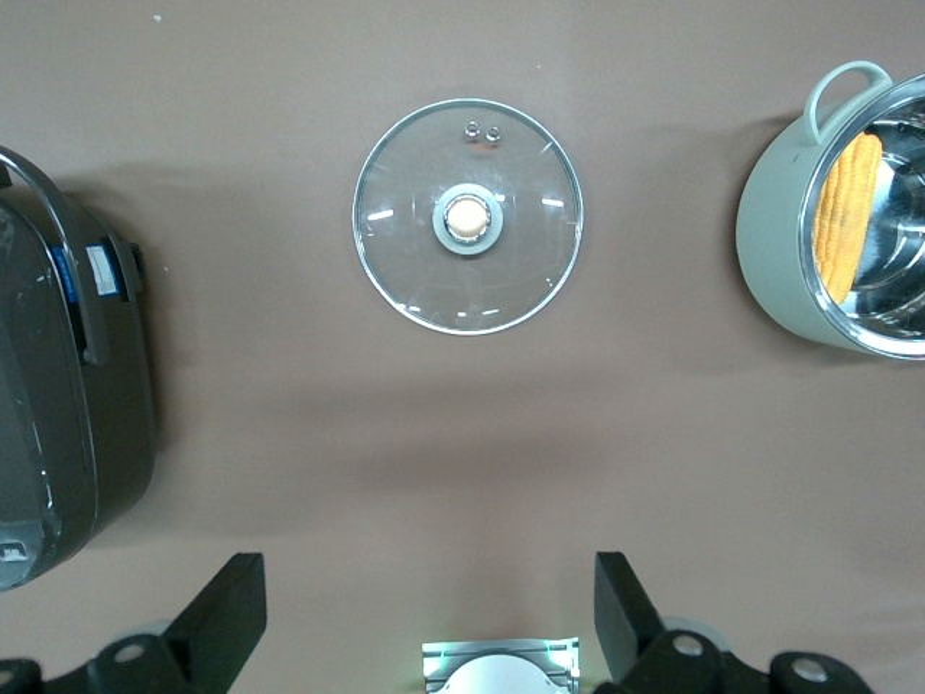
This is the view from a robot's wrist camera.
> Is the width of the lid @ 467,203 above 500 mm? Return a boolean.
False
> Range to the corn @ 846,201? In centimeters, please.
The corn @ 846,201 sits about 50.6 cm away.
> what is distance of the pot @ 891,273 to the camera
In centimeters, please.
It's about 56.8 cm away.
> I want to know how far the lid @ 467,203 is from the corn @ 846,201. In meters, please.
Best guess: 0.350 m.
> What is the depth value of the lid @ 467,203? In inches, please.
Approximately 22.1 in.
